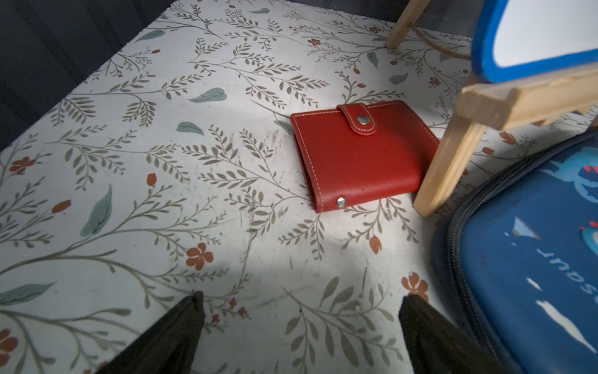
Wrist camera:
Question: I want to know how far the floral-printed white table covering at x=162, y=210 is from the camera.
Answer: 5.1 inches

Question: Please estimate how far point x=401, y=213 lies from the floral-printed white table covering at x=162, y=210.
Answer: 6.0 inches

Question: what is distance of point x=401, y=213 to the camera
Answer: 5.5 inches

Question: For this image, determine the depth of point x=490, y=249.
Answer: 3.9 inches

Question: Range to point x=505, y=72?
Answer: 3.3 inches

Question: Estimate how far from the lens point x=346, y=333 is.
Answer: 4.2 inches

